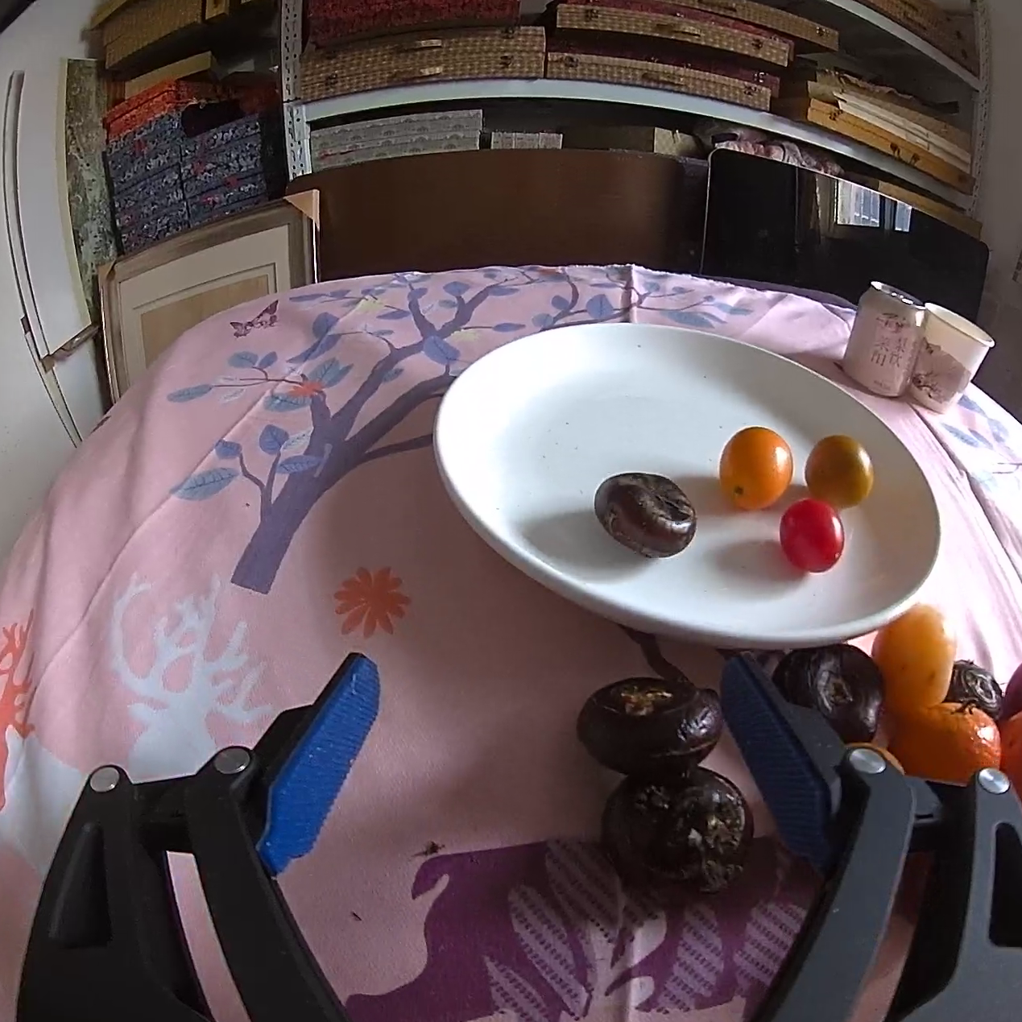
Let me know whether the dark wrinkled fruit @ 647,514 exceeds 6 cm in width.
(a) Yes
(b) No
b
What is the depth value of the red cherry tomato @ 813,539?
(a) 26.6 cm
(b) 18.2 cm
b
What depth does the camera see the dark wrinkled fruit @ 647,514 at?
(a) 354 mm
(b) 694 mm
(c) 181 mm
c
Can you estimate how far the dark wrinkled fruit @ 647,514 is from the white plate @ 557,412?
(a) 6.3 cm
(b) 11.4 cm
b
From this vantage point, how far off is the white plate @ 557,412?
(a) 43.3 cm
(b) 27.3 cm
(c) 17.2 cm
b
